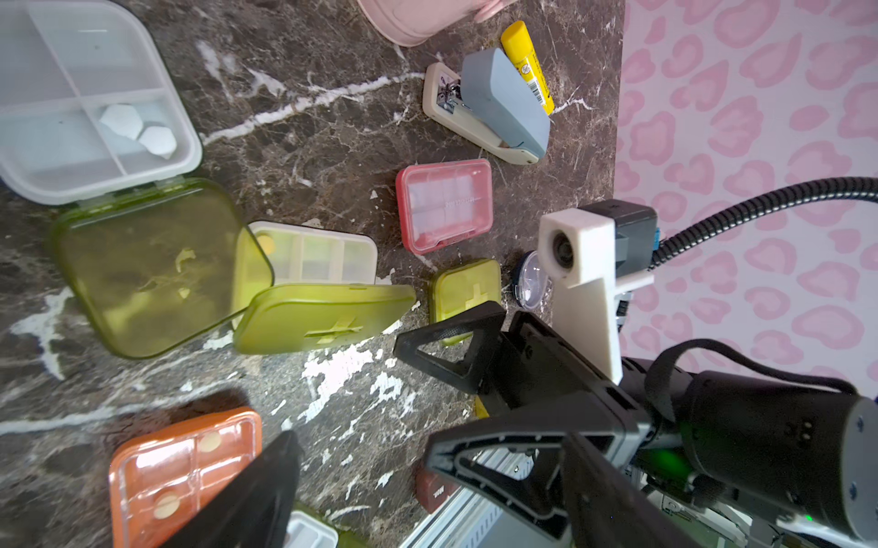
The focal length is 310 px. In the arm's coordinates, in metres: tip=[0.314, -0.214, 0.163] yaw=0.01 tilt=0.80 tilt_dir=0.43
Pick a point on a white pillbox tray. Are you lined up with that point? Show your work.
White pillbox tray: pixel (80, 61)
Where the gripper would land, going straight down: (290, 340)
Offset right in the picture ≈ -0.067 m
Offset up in the picture ≈ 0.127 m
Picture right, in the arm's axes = (cos(yaw), sin(yaw)) = (cos(0.01), sin(0.01)) = (1.000, 0.010)
Picture up, in the arm's axes = (-sin(yaw), cos(yaw)) = (-0.010, 1.000)
Move = offset right * picture right + offset up * picture up = -0.067 * (1.000, 0.010) + 0.127 * (-0.010, 1.000) = (-0.068, 0.126) m
New position = tip + move = (0.314, -0.214) + (-0.068, 0.126) = (0.246, -0.088) m
Distance to move = sqrt((-0.068)^2 + 0.126^2) = 0.143 m
Lined up (within 0.02 m)? 0.143 >= 0.02, so no
